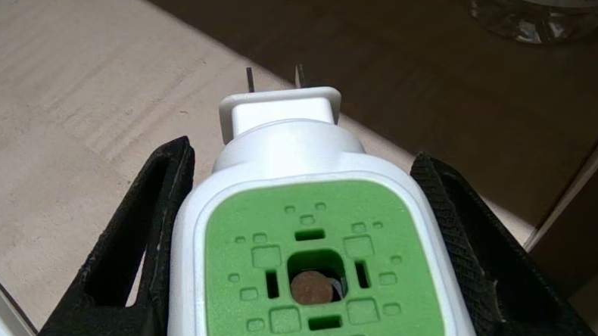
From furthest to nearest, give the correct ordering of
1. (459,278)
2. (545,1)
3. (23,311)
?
(545,1)
(23,311)
(459,278)

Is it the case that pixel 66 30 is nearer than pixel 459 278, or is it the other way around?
pixel 459 278

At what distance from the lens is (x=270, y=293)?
0.263ft

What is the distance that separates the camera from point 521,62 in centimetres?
23.3

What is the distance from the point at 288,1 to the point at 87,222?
157mm

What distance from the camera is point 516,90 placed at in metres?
0.222

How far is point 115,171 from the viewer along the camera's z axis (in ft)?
0.646

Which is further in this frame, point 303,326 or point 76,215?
point 76,215

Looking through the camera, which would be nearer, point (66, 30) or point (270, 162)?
point (270, 162)

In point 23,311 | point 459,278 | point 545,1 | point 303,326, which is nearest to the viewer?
point 303,326

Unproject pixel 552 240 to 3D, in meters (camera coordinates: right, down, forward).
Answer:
(0.077, 0.022, 0.153)

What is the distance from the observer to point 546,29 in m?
0.227

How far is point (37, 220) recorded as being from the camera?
18.3 centimetres

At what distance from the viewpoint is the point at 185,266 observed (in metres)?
0.080

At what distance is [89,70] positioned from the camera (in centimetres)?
23.4

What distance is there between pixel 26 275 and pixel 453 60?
0.204 meters

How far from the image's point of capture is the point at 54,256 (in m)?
0.174

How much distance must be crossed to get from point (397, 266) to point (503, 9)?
189mm

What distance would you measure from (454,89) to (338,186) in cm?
15.2

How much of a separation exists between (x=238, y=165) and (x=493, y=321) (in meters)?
0.052

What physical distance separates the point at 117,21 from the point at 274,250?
0.219 metres

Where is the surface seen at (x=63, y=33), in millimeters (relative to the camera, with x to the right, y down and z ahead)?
(-125, -71, 251)

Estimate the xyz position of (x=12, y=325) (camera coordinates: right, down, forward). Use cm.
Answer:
(-8.4, 4.6, 13.5)
